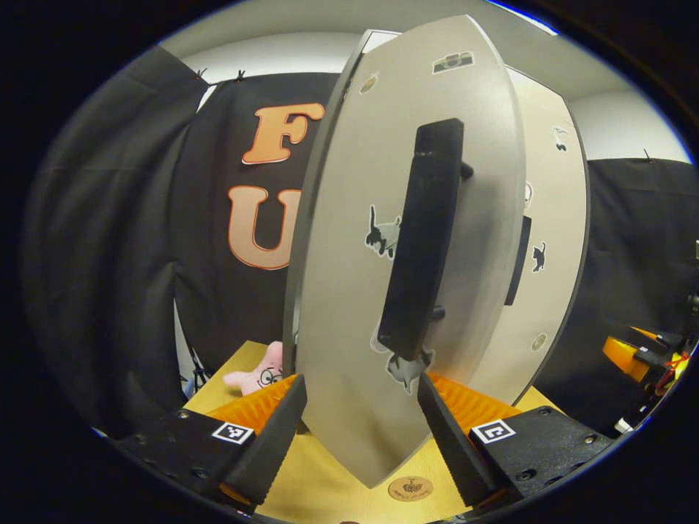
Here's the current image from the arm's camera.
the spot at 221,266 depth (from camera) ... 28.8 inches
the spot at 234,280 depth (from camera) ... 29.2 inches
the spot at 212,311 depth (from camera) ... 29.7 inches
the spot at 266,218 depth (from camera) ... 27.4 inches
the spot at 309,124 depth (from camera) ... 25.9 inches
